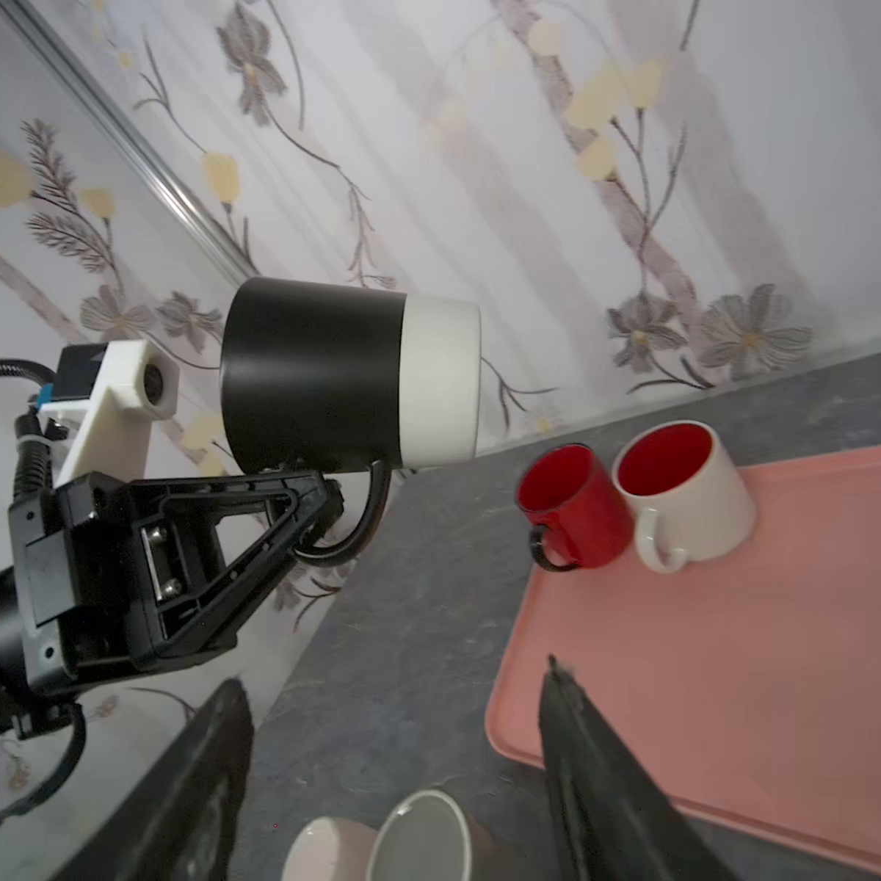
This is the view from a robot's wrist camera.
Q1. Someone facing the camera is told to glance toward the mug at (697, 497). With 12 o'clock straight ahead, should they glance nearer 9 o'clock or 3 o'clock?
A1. 9 o'clock

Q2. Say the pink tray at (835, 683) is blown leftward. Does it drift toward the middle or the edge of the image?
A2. the middle

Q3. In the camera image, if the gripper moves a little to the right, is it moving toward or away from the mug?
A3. toward

